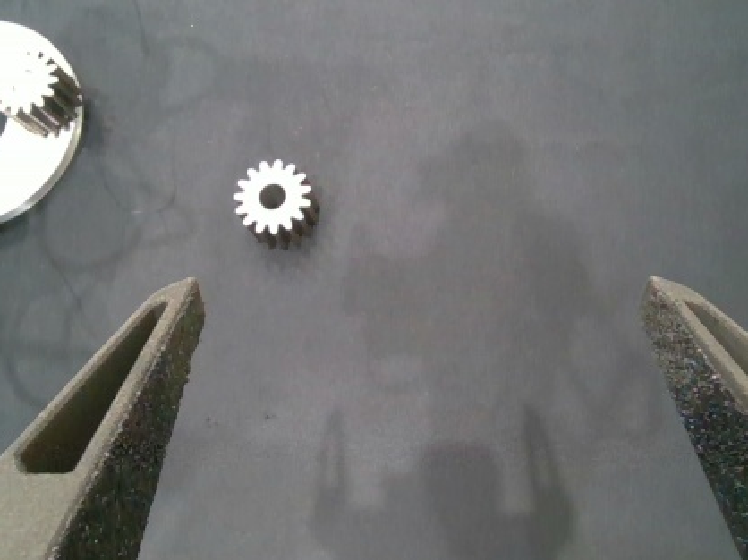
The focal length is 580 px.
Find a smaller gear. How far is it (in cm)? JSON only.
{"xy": [278, 208], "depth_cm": 30.9}
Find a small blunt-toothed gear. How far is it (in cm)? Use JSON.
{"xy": [34, 90], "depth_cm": 32.4}
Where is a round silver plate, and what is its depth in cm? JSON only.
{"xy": [15, 170], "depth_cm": 34.4}
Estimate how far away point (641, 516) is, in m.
0.288
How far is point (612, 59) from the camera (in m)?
0.333
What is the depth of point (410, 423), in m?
0.307
